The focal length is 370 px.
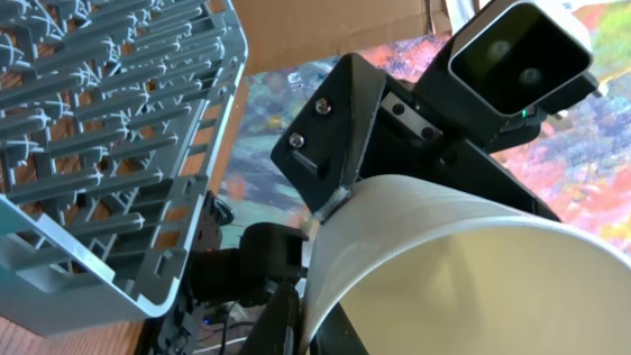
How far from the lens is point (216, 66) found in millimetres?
536

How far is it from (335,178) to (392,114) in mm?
68

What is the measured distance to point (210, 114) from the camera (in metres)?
0.48

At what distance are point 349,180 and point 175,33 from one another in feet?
1.29

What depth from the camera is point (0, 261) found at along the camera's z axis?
214 millimetres

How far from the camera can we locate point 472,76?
169 millimetres

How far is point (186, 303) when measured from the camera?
0.43 m

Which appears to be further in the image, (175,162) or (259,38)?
(259,38)

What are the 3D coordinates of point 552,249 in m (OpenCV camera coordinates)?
(0.064, 0.019, 0.100)

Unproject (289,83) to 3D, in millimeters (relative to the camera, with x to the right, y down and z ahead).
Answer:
(-63, -223, 862)

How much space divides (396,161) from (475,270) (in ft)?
0.27

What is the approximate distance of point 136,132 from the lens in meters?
0.42

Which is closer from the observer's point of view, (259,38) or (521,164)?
(259,38)

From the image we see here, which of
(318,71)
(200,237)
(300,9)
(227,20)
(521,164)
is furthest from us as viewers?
(521,164)

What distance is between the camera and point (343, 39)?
2.646 feet

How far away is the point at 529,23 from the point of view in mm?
147

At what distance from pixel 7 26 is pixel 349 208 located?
34.5 centimetres

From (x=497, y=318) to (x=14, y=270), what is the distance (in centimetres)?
26.8

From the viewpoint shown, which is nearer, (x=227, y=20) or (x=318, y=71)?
(x=227, y=20)

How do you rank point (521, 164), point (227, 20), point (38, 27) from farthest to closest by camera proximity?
1. point (521, 164)
2. point (227, 20)
3. point (38, 27)

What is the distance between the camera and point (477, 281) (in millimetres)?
124

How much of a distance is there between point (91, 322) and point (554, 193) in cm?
116.3

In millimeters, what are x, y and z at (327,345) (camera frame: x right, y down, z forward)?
(2, 29, 63)
